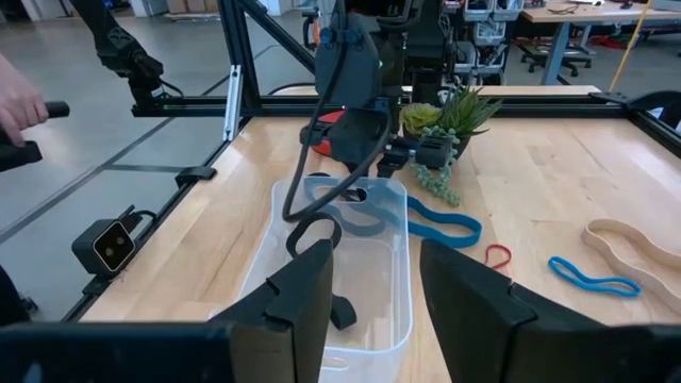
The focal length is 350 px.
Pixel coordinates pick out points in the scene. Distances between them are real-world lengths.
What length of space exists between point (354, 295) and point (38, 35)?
6.95 metres

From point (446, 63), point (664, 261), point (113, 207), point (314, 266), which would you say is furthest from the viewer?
point (113, 207)

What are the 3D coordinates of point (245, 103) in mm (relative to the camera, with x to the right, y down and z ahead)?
(-199, -187, 711)

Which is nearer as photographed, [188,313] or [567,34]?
[188,313]

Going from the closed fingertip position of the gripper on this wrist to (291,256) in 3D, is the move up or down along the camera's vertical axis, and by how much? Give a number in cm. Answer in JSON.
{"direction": "down", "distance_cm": 5.1}

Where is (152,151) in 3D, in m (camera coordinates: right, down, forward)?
(-1.329, -0.301, 2.411)

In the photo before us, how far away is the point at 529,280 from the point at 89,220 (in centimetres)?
208.8

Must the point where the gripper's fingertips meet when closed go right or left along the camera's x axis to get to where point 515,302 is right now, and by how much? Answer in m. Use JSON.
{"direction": "right", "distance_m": 0.023}

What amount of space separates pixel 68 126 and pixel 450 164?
3.45 metres

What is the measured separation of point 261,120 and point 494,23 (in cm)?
185.0

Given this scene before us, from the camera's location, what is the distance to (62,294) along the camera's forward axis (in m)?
1.40

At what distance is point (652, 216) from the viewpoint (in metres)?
0.41

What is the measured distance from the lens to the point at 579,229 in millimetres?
398

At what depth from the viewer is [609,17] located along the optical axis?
6.071 feet

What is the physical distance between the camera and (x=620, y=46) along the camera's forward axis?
374.2 cm

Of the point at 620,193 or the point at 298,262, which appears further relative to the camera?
the point at 620,193

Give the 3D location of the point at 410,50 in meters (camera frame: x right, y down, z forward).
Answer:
(0.118, -0.248, 0.592)

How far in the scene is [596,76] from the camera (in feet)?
10.35

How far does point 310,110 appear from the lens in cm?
70.6

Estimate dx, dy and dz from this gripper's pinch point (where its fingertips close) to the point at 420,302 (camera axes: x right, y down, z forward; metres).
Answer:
(0.065, 0.085, 0.221)

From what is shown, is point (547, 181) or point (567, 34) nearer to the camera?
point (547, 181)

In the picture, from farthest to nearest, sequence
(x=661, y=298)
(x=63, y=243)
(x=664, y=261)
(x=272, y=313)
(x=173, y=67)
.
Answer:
(x=173, y=67) → (x=63, y=243) → (x=664, y=261) → (x=661, y=298) → (x=272, y=313)

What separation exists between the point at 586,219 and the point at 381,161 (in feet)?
0.84

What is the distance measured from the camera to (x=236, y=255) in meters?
0.39

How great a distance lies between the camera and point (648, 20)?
1.81 m

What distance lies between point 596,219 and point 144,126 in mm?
3126

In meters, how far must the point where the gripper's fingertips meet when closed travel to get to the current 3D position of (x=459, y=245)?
0.30
